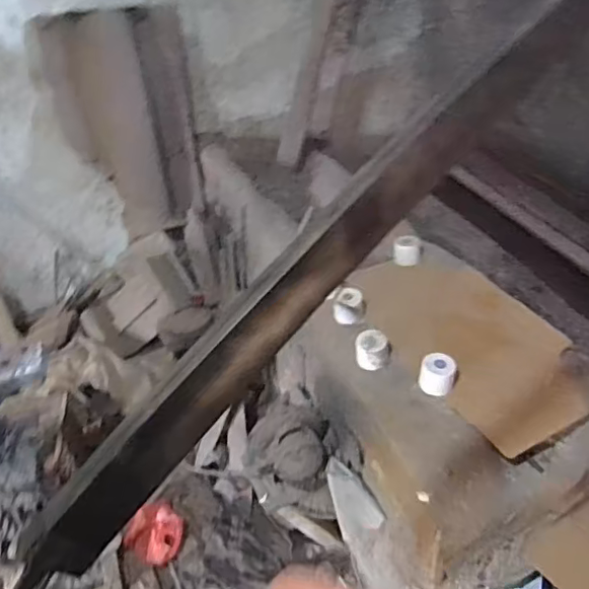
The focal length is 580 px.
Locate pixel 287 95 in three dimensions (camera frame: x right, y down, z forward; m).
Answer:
(-0.026, -0.733, 2.156)

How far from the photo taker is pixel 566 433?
3.695 ft

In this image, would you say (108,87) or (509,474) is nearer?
(509,474)

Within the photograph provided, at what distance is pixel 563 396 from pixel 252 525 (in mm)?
996

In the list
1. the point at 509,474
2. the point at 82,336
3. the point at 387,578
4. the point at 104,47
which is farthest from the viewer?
the point at 82,336

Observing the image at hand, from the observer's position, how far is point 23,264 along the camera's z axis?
2056mm

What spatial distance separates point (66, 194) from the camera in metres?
2.01

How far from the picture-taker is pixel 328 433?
1356mm

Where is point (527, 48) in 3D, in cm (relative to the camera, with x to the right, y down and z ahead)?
(64.9, -68.5, 162.7)

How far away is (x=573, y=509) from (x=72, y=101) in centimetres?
177.2

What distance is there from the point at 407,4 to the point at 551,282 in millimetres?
1169

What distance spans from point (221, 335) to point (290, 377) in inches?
49.81

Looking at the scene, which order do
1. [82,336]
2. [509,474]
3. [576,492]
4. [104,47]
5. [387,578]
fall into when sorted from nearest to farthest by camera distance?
[509,474] < [576,492] < [387,578] < [104,47] < [82,336]

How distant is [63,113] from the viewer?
186.0 centimetres

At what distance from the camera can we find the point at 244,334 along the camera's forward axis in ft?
1.34

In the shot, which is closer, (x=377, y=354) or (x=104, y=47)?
(x=377, y=354)

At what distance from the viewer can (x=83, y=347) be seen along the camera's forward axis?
6.309 feet

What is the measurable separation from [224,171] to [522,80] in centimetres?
90.9

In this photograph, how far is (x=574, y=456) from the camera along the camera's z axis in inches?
45.45

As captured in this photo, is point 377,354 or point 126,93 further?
point 126,93

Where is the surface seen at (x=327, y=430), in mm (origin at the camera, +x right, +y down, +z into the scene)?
(78, 317, 1362)

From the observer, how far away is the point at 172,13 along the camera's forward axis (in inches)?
71.12

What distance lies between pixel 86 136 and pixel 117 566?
4.242ft
